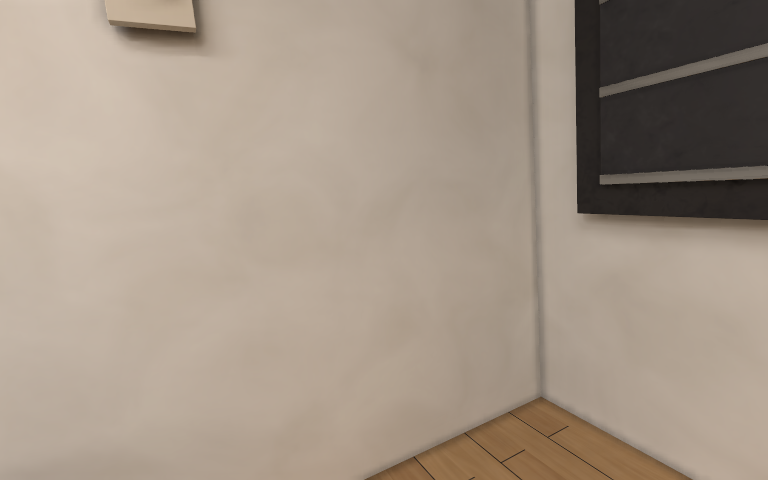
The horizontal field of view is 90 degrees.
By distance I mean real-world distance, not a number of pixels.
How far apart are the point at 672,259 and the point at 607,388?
562mm

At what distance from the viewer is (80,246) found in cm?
91.9

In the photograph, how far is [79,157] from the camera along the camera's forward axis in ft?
2.961

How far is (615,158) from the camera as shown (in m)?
1.196

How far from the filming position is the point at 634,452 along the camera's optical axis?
1.365 metres

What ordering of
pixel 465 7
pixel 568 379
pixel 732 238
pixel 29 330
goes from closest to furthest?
pixel 29 330
pixel 732 238
pixel 465 7
pixel 568 379

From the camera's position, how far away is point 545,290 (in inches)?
64.39

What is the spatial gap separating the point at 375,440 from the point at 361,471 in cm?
11.2

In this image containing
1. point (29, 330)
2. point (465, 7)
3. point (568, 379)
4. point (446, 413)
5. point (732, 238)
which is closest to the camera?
point (29, 330)

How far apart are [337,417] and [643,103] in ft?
4.385

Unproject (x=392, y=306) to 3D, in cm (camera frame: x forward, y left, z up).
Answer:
(133.7, -2.9, -23.0)

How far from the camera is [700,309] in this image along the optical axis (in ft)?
3.743

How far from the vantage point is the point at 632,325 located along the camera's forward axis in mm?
1328

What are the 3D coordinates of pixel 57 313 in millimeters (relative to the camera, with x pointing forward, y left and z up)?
(910, 769, -173)

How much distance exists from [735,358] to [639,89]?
80.5 cm

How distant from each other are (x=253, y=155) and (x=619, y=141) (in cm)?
108.9

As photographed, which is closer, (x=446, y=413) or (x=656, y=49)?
(x=656, y=49)

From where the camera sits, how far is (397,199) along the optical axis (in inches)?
51.47

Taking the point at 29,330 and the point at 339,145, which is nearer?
the point at 29,330

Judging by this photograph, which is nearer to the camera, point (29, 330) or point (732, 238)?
point (29, 330)

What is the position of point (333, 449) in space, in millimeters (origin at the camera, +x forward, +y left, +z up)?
(1282, 168, -695)

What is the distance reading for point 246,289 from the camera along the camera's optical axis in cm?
110.5

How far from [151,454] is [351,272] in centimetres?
73.0
